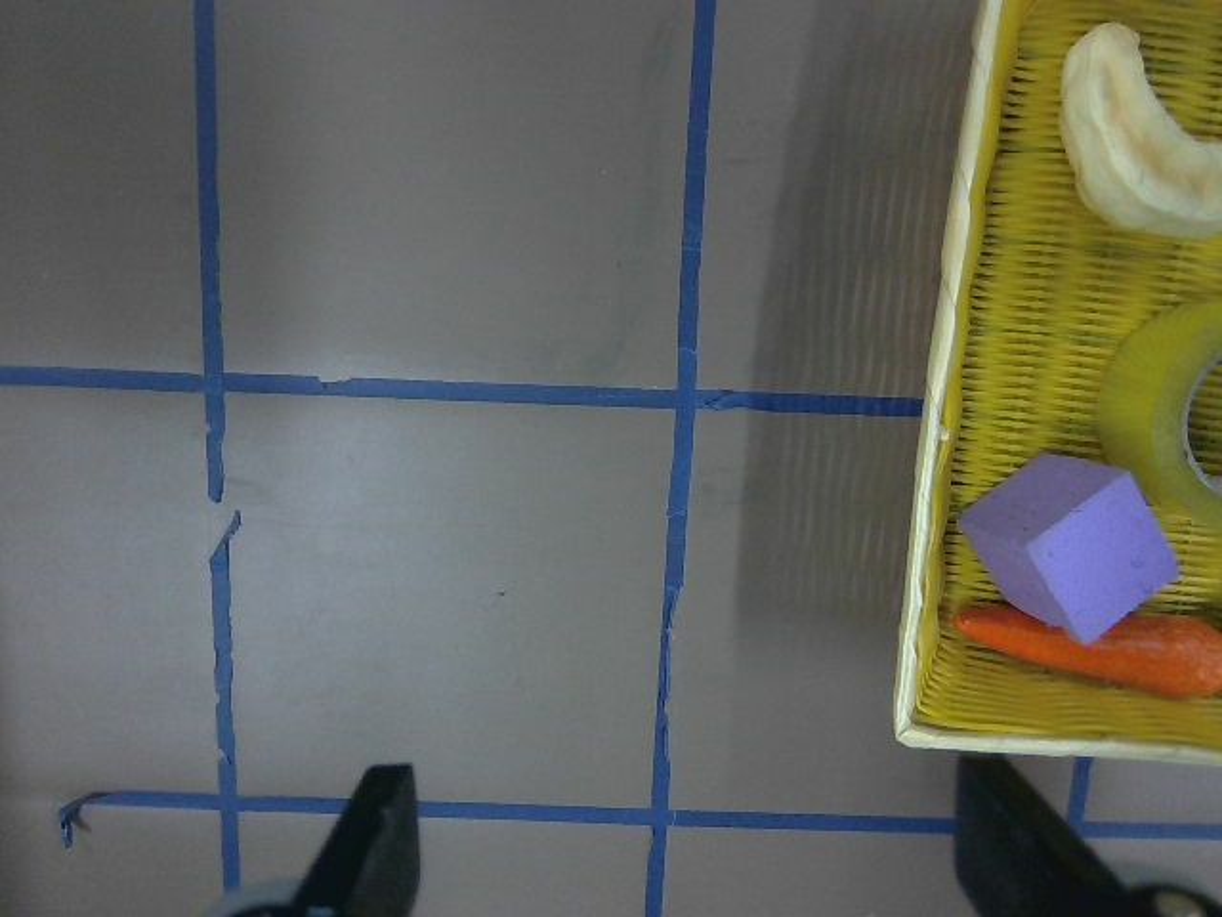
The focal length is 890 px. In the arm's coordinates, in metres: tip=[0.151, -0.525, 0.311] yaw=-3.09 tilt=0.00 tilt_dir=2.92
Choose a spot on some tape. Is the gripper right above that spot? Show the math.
Tape: pixel (1156, 373)
Where the gripper would land: (637, 501)
Offset right in the picture ≈ 0.244 m
Offset up in the picture ≈ 0.063 m
Picture right, in the arm's axes = (cos(yaw), sin(yaw)) = (cos(-3.09), sin(-3.09)) = (-0.999, -0.052)
Picture up, in the arm's axes = (-sin(yaw), cos(yaw)) = (0.052, -0.999)
Move = offset right × picture right + offset up × picture up = 0.244 × (-0.999, -0.052) + 0.063 × (0.052, -0.999) = (-0.240, -0.076) m
New position = tip + move = (0.151, -0.525) + (-0.240, -0.076) = (-0.089, -0.601) m
Length of the move = √((-0.240)² + (-0.076)²) = 0.252 m
Lined up (within 0.02 m)? 0.252 ≥ 0.02, so no
